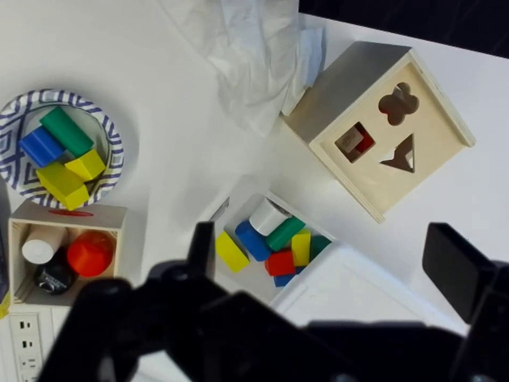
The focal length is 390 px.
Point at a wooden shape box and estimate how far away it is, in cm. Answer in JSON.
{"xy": [383, 140], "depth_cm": 43.6}
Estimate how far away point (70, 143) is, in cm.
45.6
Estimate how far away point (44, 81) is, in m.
0.465
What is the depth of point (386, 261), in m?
0.656
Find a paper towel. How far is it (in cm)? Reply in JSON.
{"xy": [253, 64], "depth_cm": 49.2}
